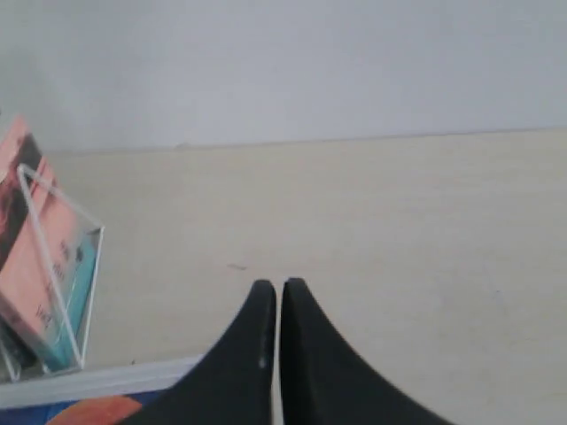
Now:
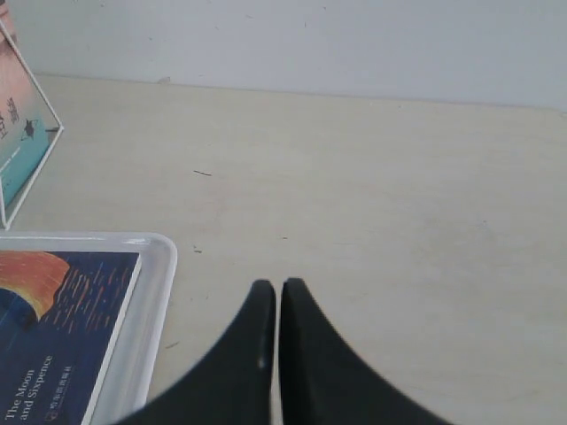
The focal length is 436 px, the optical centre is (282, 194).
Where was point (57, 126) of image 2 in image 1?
[98, 227]
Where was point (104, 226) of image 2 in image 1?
[164, 349]
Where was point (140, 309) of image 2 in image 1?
out of view
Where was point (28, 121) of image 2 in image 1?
[77, 248]
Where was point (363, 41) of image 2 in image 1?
[369, 97]
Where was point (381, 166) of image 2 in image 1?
[401, 235]
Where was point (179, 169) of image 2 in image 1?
[217, 267]
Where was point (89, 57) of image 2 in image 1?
[109, 140]
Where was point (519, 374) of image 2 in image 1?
out of view
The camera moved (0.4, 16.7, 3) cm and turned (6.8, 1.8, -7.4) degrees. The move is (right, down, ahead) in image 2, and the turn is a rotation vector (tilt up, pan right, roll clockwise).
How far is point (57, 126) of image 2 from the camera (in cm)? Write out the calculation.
Same point in image 1: (98, 227)
Lens distortion: small
With the camera's turn undone = (98, 227) rotated by (-6.8, -1.8, 7.4) degrees = (73, 255)
Disparity in y = 255 - 126 = 129 px
Pixels from centre = 255 - 194 = 61 px
Depth = (focal length * move down - pixels from centre * move ahead) / disparity = (436 * 16.7 - 61 * 3) / 129 = (7281.2 - 183) / 129 = 7098.2 / 129 = 55.0 cm
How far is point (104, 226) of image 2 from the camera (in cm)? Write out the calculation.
Same point in image 1: (164, 349)
Lens distortion: small
With the camera's turn undone = (164, 349) rotated by (-6.8, -1.8, 7.4) degrees = (119, 393)
Disparity in y = 393 - 226 = 167 px
Pixels from centre = 393 - 194 = 199 px
Depth = (focal length * move down - pixels from centre * move ahead) / disparity = (436 * 16.7 - 199 * 3) / 167 = (7281.2 - 597) / 167 = 6684.2 / 167 = 40.0 cm
